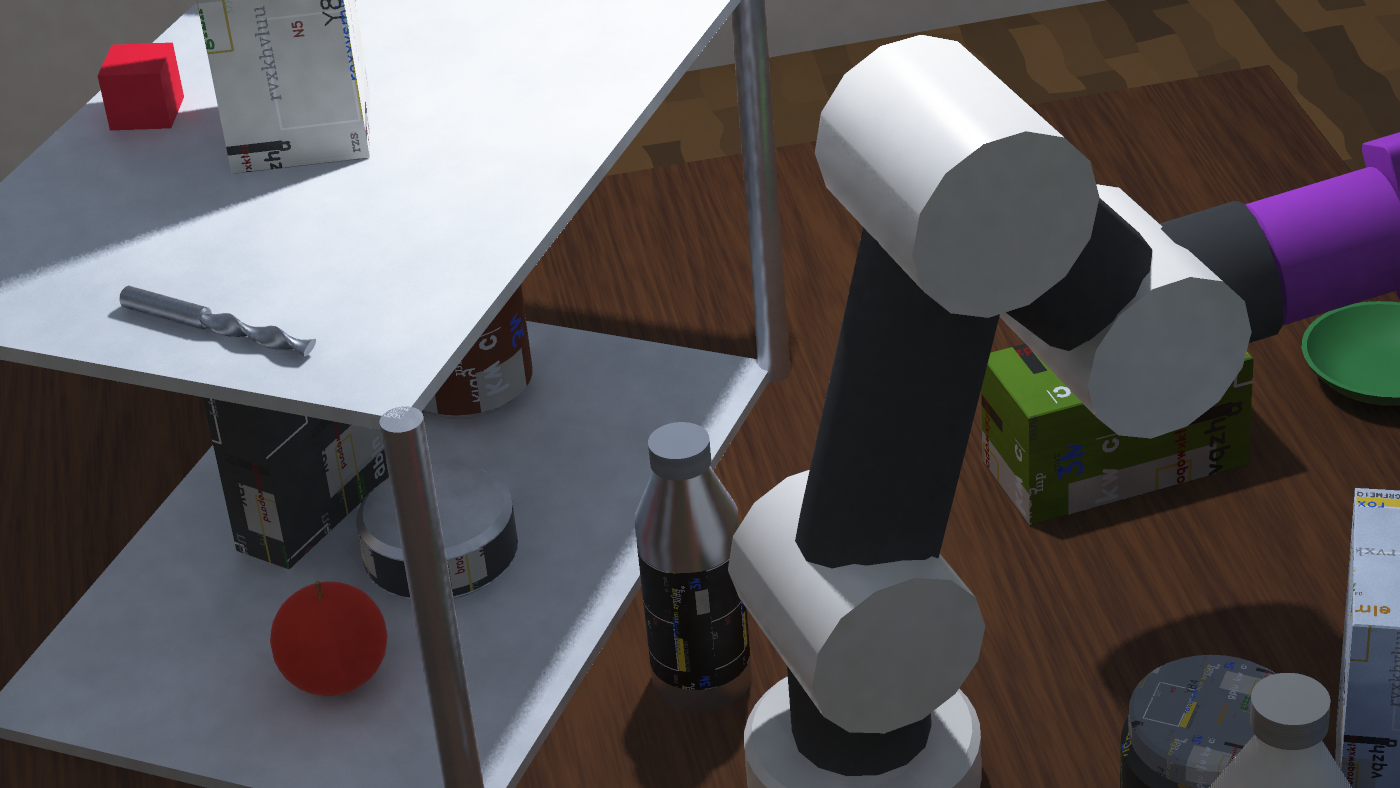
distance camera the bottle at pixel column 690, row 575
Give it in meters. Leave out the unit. 1.38
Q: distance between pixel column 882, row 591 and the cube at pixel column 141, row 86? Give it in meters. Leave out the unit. 0.47
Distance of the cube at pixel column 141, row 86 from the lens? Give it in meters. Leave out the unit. 1.41
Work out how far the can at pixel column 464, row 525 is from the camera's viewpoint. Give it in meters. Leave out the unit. 1.50
